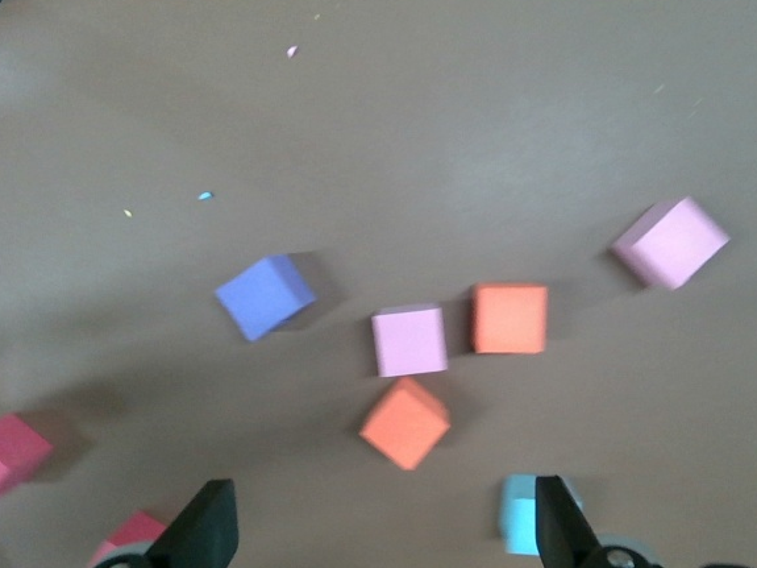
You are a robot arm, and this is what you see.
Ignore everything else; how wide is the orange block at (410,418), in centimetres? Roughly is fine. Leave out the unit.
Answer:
7
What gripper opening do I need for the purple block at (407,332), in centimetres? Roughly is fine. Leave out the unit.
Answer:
6
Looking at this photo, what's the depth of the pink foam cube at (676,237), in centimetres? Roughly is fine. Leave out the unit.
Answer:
47
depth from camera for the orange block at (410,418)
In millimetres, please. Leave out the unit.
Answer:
495
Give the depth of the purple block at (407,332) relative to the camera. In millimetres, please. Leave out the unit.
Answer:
483
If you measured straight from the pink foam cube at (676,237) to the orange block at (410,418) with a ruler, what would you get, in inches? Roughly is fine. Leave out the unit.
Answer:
12
